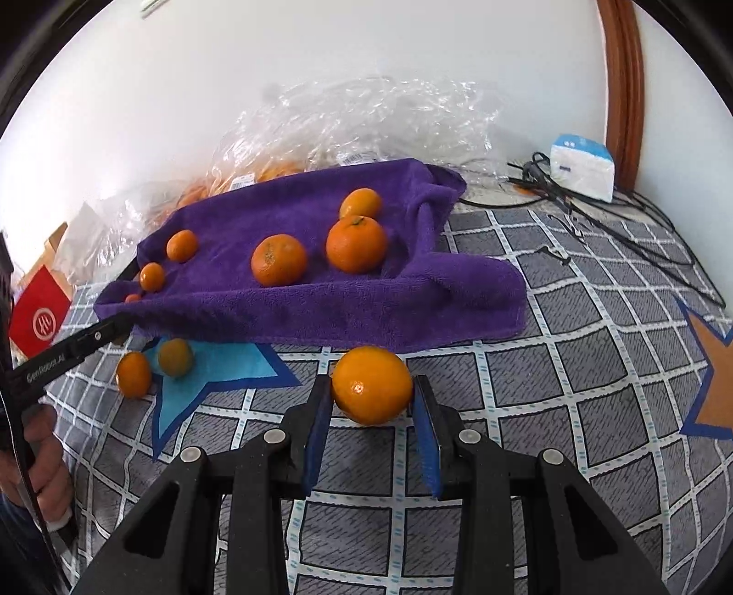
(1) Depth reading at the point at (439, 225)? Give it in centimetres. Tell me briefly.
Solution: Close to 19.4 centimetres.
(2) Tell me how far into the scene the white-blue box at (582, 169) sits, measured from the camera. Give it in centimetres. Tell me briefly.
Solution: Roughly 24.1 centimetres.
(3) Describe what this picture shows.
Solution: A black two-fingered gripper holds an orange fruit above a grey patterned cloth, with more fruit on a towel-like fabric behind it and a hand holding another black device at the left.
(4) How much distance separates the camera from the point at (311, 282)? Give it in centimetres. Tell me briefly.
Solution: The camera is 19.6 centimetres from the point at (311, 282).
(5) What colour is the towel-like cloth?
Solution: Purple
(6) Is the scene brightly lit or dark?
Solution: The scene is brightly lit, with a pale, bright wall in the background.
